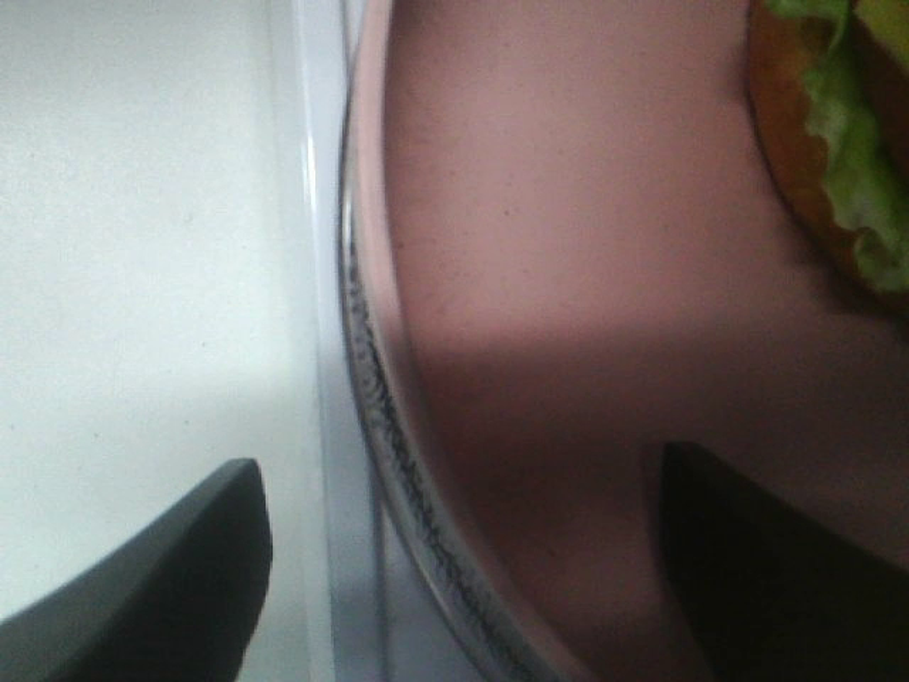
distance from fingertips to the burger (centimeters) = 9.2
